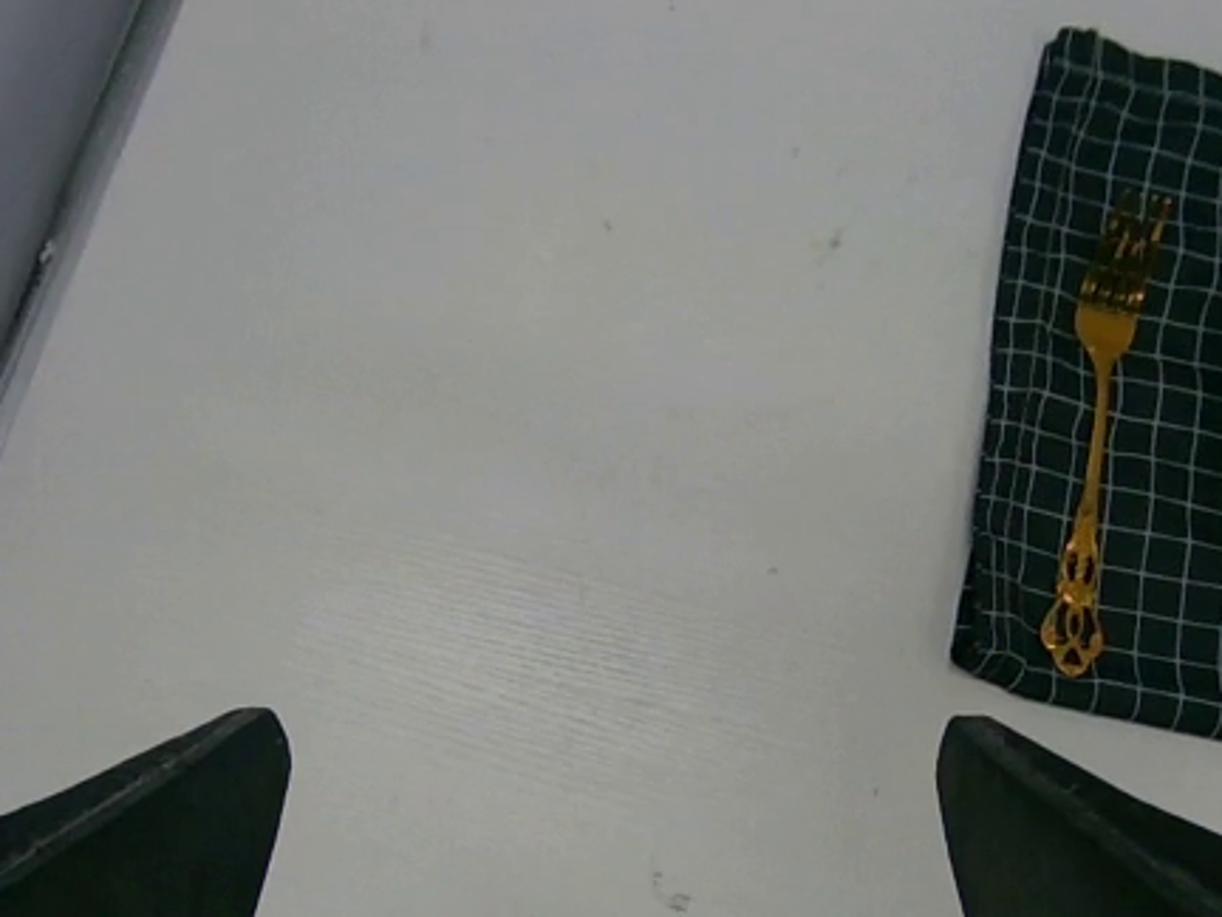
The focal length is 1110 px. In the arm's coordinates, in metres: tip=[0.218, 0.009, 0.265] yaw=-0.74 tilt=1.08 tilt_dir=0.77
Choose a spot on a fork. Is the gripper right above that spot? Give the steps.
Fork: at (1107, 332)
Spot straight below the gripper: (559, 792)
Gap right in the picture ≈ 0.222 m
Gap up in the picture ≈ 0.189 m
Picture right, in the arm's axes = (cos(yaw), sin(yaw)) = (cos(-0.74), sin(-0.74)) = (0.738, -0.674)
Picture up, in the arm's axes = (-sin(yaw), cos(yaw)) = (0.674, 0.738)
Move = gap right × picture right + gap up × picture up = 0.222 × (0.738, -0.674) + 0.189 × (0.674, 0.738) = (0.291, -0.010) m
Target = tip + move = (0.218, 0.009) + (0.291, -0.010) = (0.509, -0.001) m
Length of the move = √(0.291² + (-0.010)²) = 0.291 m
Lined up (within 0.02 m)? 0.291 ≥ 0.02, so no
